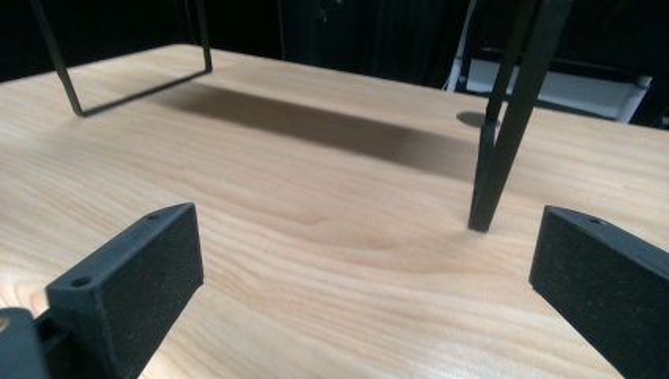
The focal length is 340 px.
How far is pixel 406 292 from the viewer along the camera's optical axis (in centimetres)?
22.7

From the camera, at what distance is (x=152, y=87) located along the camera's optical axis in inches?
20.20

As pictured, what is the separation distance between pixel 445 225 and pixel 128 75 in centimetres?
54.5

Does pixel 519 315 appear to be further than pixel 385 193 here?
No

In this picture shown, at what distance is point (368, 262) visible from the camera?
24.7 cm

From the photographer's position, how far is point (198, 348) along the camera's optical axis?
0.19 meters

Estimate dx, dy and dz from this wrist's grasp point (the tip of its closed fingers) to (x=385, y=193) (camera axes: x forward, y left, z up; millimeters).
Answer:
(208, -39, 3)

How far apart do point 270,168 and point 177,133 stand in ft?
0.45

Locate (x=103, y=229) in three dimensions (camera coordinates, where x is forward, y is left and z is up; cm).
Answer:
(26.2, 17.8, -3.1)

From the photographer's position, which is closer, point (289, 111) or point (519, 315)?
point (519, 315)

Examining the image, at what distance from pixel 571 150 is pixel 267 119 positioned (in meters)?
0.38

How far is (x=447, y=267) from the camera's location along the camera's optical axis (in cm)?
24.7

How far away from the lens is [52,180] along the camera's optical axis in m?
0.31

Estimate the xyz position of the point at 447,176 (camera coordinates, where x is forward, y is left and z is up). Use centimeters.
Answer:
(35.1, -11.6, 1.3)

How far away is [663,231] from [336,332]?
29.6cm

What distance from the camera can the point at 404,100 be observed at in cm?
53.3

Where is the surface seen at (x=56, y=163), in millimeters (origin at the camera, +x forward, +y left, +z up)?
(332, 272, 25)

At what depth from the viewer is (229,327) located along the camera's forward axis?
0.20 meters

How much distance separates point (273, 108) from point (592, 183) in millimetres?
386

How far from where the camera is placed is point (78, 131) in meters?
0.39

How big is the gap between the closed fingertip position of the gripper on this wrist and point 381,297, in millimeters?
129

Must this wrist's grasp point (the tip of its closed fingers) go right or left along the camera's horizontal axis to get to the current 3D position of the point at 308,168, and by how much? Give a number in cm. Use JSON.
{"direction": "left", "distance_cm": 3.5}

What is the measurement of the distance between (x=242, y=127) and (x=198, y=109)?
8.5 cm

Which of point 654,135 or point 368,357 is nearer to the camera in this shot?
point 368,357

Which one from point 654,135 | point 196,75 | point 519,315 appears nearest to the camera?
point 519,315

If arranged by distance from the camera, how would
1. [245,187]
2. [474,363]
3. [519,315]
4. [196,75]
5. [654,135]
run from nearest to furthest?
[474,363]
[519,315]
[245,187]
[654,135]
[196,75]

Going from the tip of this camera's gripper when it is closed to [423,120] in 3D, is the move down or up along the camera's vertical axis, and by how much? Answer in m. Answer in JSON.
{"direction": "up", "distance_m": 0.100}
